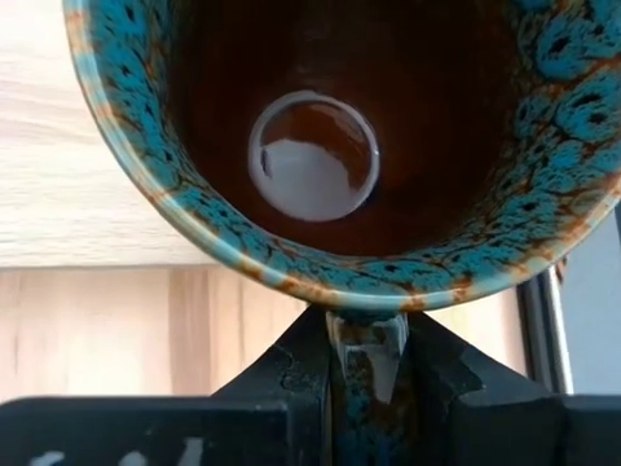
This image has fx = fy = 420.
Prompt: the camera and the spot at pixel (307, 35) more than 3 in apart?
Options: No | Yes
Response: Yes

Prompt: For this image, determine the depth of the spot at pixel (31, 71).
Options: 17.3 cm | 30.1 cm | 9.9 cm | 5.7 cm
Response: 17.3 cm

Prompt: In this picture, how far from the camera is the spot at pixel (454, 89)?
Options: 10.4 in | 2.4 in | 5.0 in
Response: 5.0 in

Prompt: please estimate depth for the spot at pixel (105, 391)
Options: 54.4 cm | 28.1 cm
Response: 28.1 cm

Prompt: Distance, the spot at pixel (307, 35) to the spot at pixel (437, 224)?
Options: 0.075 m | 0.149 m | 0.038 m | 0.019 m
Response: 0.075 m

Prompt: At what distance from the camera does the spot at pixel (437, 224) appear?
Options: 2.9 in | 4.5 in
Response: 4.5 in

